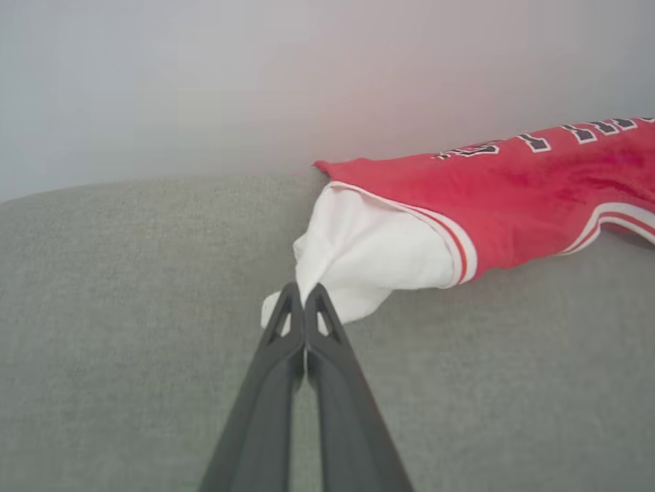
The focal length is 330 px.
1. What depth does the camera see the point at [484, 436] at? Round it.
About 0.17 metres.
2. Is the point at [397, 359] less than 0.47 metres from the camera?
yes
